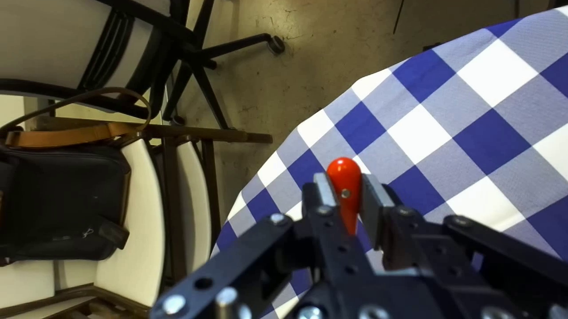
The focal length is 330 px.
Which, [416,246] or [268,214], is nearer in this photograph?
[416,246]

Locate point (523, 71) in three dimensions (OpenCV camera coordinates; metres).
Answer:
(0.203, -0.074, 0.275)

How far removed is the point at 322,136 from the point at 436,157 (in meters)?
0.125

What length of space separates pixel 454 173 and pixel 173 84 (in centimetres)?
149.0

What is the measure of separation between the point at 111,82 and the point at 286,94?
631 mm

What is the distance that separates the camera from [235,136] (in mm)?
1173

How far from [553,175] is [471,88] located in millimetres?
96

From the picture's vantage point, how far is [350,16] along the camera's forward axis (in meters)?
1.168

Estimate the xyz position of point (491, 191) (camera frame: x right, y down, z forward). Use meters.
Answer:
(0.183, 0.029, 0.286)

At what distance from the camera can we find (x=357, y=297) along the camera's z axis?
0.252 feet

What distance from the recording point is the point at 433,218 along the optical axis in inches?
12.28

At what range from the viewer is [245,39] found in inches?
51.28

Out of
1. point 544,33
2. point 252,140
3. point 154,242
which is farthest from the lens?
point 252,140

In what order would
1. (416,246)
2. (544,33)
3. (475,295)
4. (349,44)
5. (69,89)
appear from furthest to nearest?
1. (349,44)
2. (69,89)
3. (544,33)
4. (416,246)
5. (475,295)

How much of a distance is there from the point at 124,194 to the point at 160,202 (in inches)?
6.08

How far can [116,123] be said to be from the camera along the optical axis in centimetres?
85.9

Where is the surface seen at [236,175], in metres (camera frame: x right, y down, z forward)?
(-0.213, 0.075, 1.469)

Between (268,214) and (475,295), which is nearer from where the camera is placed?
(475,295)

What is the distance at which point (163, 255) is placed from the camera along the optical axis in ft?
2.725

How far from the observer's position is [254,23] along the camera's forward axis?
142.2 centimetres

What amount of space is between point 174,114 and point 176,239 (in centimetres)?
91.4

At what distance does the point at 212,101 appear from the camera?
1380mm

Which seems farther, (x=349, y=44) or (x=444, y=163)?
(x=349, y=44)
